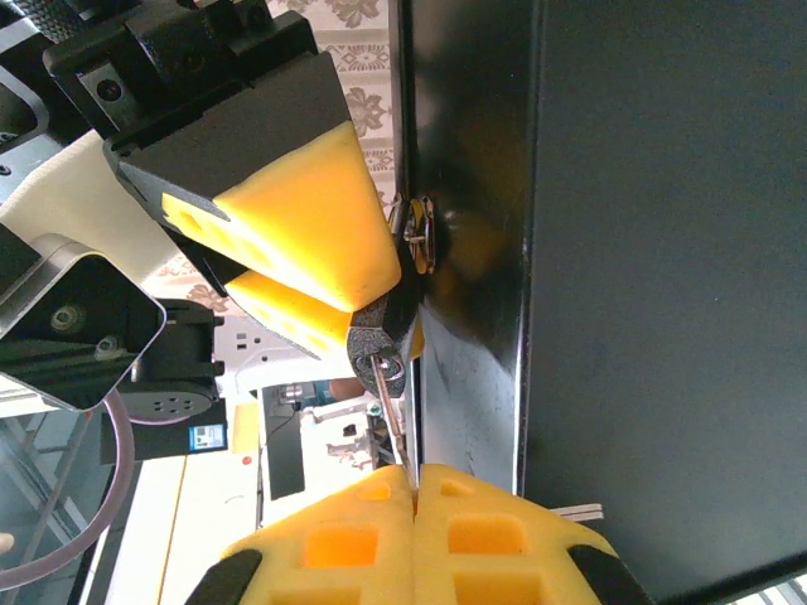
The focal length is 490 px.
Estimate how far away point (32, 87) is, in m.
0.19
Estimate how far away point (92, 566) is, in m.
3.25
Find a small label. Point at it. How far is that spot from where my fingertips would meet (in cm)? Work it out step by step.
Where the fingertips would meet: at (413, 489), depth ≈ 9.3 cm
Small label: at (206, 437), depth ≈ 99.5 cm
Forward = object depth − fingertip depth = 99.5 − 9.3 = 90.2 cm
Right of the fingertips ≈ -41.0 cm
Down from the fingertips ≈ 24.1 cm
Distance = √(forward² + right² + down²) = √(90.2² + (-41.0)² + 24.1²) = 102.0 cm
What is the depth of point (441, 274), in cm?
12.5
